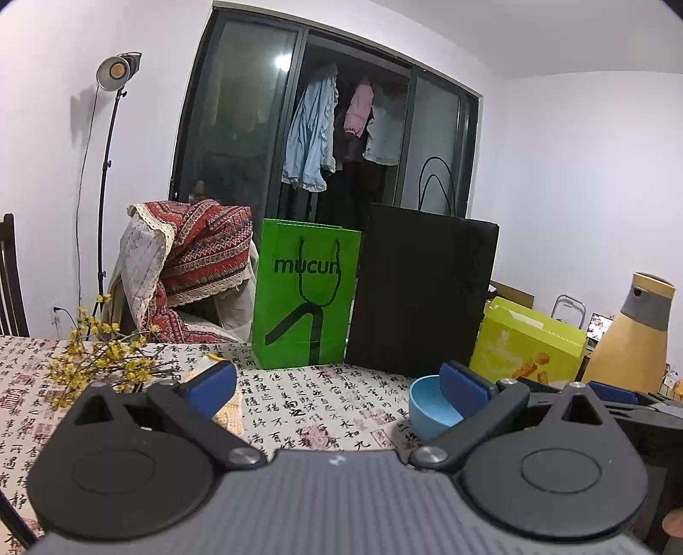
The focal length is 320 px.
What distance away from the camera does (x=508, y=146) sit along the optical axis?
8.594 feet

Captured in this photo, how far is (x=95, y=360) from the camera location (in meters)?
0.404

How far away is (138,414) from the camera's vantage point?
80 mm

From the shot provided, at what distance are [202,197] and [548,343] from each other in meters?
1.992

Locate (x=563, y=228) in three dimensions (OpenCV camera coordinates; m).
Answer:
(1.895, -0.469, 2.189)

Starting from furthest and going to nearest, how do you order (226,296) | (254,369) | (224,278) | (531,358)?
(226,296), (224,278), (254,369), (531,358)

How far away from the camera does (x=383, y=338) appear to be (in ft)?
2.122

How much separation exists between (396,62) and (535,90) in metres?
1.472

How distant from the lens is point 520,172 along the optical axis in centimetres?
253.3

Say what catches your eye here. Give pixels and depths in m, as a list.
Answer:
- blanket-draped chair [188,269]: 1.007 m

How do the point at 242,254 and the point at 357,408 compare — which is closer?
the point at 357,408

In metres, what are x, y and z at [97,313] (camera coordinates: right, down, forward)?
(-1.374, 0.168, 1.434)

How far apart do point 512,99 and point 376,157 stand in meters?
1.608

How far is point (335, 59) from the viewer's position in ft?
7.376

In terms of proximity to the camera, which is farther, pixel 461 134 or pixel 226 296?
pixel 461 134

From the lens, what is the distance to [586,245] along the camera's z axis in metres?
2.007

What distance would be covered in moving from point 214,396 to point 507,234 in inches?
121.97

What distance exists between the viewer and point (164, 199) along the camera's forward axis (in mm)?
1657
